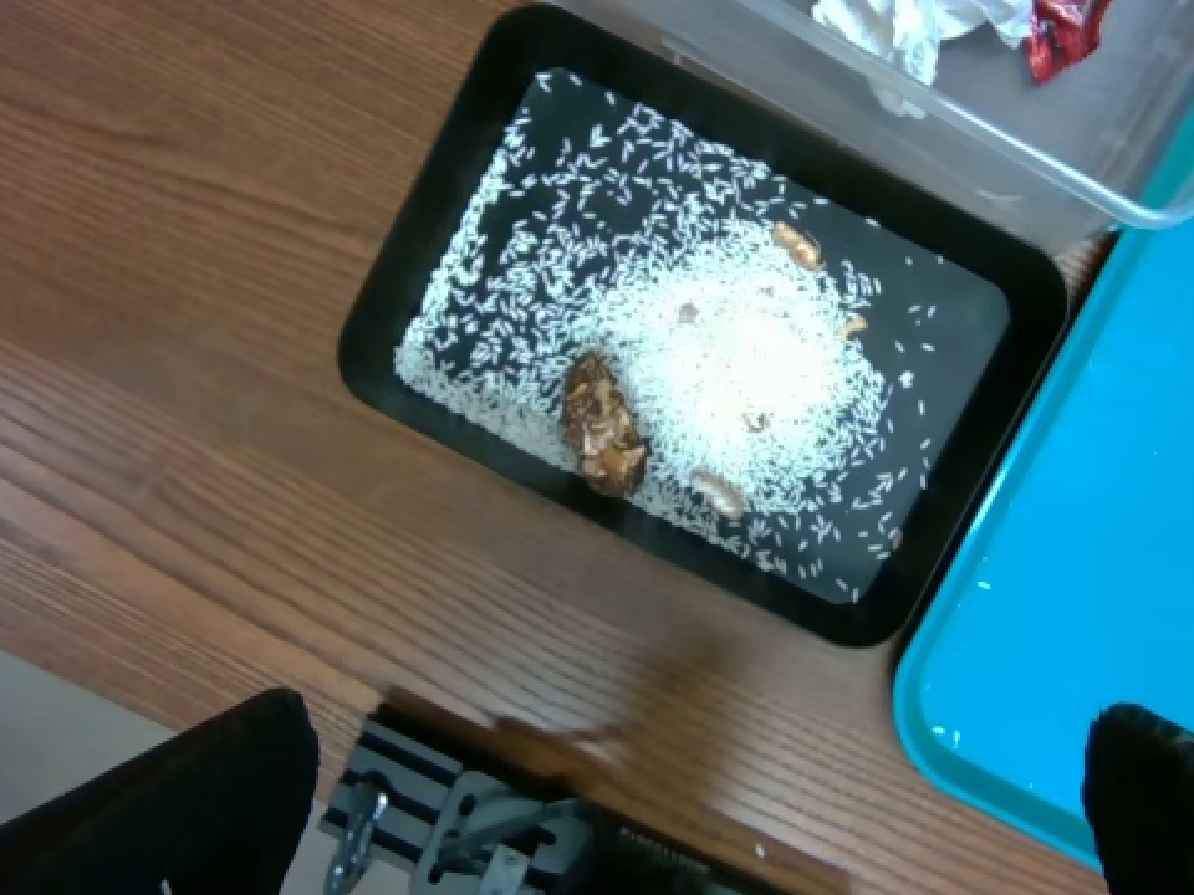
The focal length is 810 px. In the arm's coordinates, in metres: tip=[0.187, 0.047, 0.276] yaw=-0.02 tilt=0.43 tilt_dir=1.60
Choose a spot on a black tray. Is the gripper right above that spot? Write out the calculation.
Black tray: at (404, 324)
Spot straight below the gripper: (713, 507)
Error right in the picture ~ -0.146 m
Error up in the picture ~ 0.083 m
Picture right, in the arm's axes = (cos(yaw), sin(yaw)) = (cos(-0.02), sin(-0.02)) = (1.000, -0.020)
Picture up, in the arm's axes = (-sin(yaw), cos(yaw)) = (0.020, 1.000)
Move = error right * picture right + error up * picture up = -0.146 * (1.000, -0.020) + 0.083 * (0.020, 1.000) = (-0.144, 0.086) m
New position = tip + move = (0.187, 0.047) + (-0.144, 0.086) = (0.043, 0.133) m
Distance to move = sqrt((-0.144)**2 + 0.086**2) = 0.168 m
Lined up (within 0.02 m)? 0.168 >= 0.02, so no
